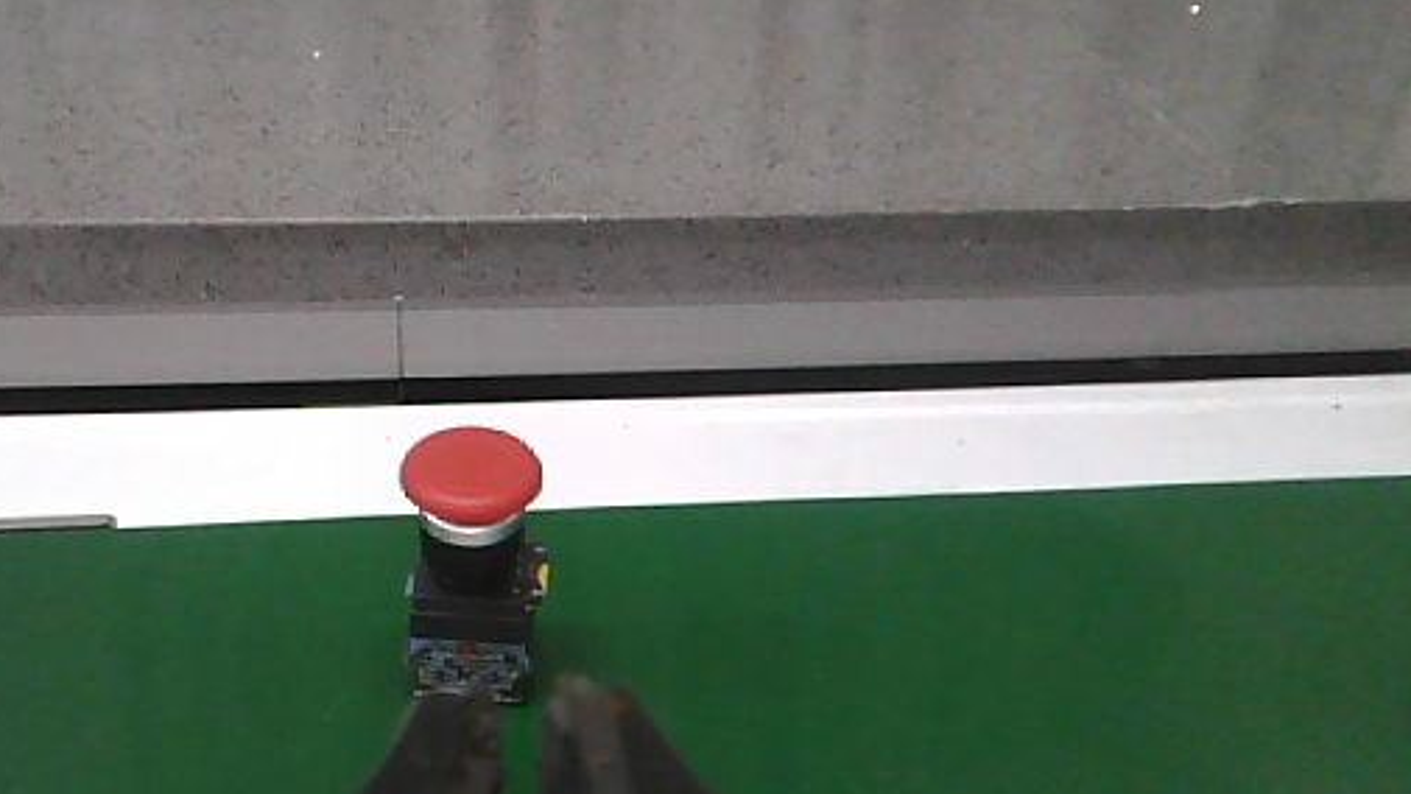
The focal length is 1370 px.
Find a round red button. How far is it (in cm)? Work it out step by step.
Position in the image: (468, 476)
Edges: (400, 478), (540, 478)
Size in pixels = 540 - 400 = 140 px
Actual size: about 3.7 cm
Distance = focal length * actual size / size in pixels = 1370 * 3.7 / 140 = 36.2 cm
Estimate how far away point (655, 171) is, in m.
0.613
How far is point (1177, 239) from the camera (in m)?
0.596
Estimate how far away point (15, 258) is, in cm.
57.3
